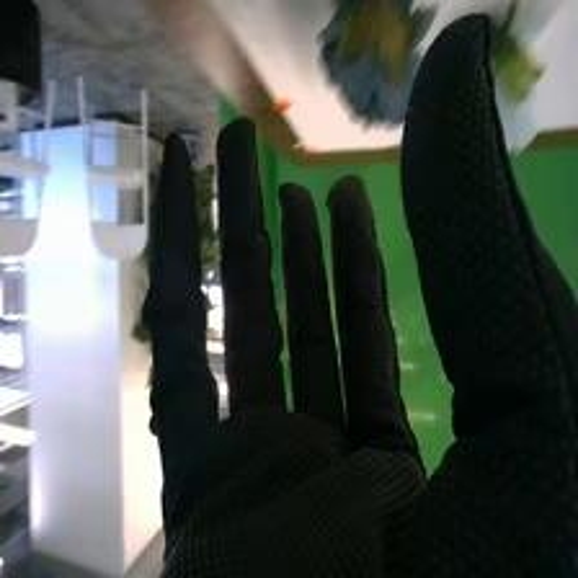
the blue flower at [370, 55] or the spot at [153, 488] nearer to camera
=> The blue flower at [370, 55].
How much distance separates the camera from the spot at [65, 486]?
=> Approximately 2.68 metres.
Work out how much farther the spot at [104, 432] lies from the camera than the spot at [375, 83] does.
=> Approximately 2.52 metres.
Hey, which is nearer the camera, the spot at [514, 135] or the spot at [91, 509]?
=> The spot at [514, 135].
